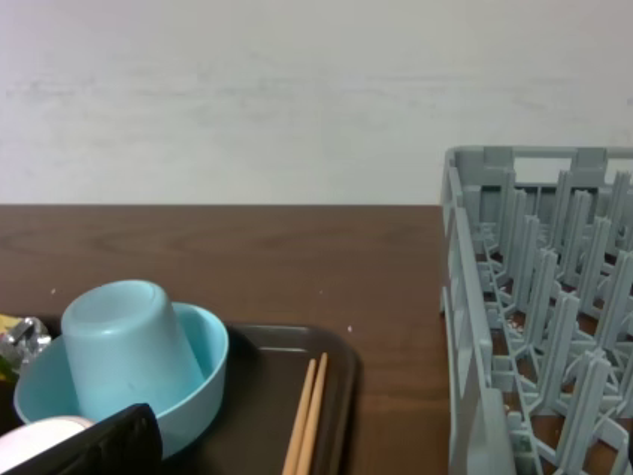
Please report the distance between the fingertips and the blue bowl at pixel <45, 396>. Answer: roughly 27.8 centimetres
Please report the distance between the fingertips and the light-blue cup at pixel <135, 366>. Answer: roughly 22.1 centimetres
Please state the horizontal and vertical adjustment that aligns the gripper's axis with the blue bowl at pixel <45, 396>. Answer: 20.1 centimetres left, then 11.6 centimetres down
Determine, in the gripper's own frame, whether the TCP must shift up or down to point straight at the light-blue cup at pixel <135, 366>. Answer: down
